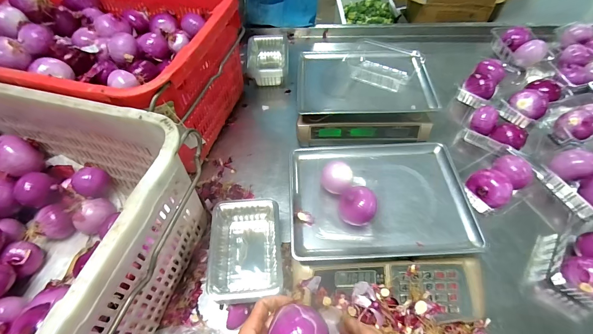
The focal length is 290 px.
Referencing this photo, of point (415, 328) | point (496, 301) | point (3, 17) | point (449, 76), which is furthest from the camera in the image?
point (449, 76)

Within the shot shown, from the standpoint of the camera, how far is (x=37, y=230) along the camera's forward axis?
22.69 inches

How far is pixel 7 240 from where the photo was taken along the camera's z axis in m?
0.544

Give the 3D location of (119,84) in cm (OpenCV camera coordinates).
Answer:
(-36.5, -17.1, 58.8)

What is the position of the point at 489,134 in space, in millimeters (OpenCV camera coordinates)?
(479, -82, 711)

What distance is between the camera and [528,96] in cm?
70.5

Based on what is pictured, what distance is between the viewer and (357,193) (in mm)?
496

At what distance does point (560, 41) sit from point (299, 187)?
973mm

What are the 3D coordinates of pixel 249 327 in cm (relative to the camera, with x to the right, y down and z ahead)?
(-5.5, 19.0, 33.9)

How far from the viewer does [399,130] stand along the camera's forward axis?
2.303 ft

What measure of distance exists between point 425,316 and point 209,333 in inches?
14.67

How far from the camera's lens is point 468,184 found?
24.77 inches

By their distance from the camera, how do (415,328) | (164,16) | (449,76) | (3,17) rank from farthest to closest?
(449,76)
(164,16)
(3,17)
(415,328)

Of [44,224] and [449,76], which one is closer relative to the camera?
[44,224]

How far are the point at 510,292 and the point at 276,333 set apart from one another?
1.615ft

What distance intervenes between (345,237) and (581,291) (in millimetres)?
428

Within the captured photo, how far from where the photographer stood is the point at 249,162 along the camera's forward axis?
0.738 m

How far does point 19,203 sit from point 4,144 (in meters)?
0.126

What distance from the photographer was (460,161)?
0.792 meters

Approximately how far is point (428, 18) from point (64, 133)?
179.5 centimetres

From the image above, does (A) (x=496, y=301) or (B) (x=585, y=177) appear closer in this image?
(A) (x=496, y=301)

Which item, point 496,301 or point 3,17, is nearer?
point 496,301

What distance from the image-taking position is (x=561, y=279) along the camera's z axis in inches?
20.56
